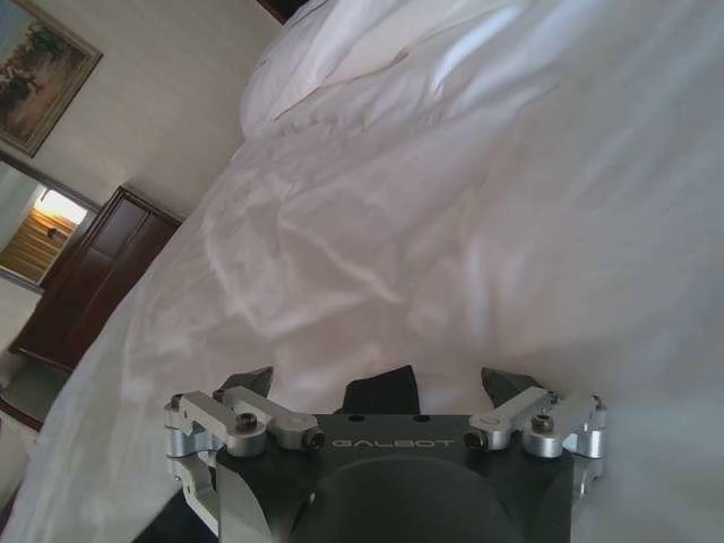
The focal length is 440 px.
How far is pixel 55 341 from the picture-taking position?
8.767 ft

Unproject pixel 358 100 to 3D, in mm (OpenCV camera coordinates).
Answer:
(1, -240, 607)

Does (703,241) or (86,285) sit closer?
(703,241)

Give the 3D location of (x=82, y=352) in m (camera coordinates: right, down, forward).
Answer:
(-1.710, 0.482, 2.735)

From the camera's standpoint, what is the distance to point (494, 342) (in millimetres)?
193

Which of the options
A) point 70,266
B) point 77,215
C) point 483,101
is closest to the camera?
point 483,101

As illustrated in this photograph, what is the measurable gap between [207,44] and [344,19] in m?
2.90

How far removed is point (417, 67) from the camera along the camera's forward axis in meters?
0.45

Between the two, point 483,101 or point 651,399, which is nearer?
point 651,399

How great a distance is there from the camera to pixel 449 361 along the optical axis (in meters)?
0.21

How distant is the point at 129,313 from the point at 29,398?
2.05 meters

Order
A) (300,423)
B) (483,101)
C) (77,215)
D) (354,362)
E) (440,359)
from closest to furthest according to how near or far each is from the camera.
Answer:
1. (300,423)
2. (440,359)
3. (354,362)
4. (483,101)
5. (77,215)

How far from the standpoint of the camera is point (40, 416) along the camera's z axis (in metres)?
2.49

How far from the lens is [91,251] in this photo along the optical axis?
264.1 cm

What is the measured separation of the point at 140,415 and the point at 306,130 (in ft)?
1.67

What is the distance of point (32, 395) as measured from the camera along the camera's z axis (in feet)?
8.38

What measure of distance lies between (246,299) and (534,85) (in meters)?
0.34

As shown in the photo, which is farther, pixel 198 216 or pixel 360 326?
pixel 198 216

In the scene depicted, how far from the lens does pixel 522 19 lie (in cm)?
34.2

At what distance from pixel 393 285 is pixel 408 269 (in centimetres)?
1.6

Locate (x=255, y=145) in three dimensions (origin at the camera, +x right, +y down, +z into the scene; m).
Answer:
(-0.269, -0.342, 1.167)

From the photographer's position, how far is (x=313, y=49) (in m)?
0.69

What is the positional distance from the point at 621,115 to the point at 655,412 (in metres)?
0.14
